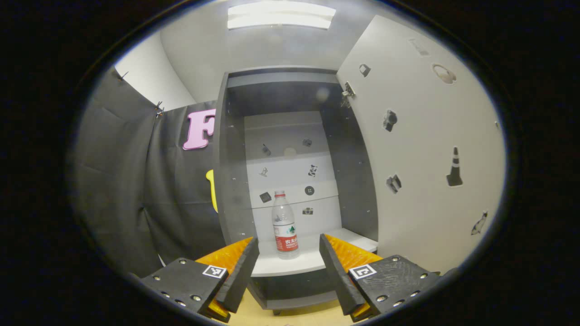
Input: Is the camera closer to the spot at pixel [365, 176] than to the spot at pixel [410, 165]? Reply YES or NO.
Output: NO
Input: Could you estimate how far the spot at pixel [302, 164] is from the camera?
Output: ~576 mm
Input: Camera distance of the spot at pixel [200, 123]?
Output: ~769 mm
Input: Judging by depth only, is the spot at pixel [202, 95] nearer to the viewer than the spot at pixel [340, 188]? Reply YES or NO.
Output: NO
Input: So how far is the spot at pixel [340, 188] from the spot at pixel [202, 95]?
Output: ~2558 mm
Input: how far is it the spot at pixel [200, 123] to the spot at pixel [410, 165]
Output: ~1035 mm
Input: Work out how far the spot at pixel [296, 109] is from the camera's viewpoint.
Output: ~622 mm
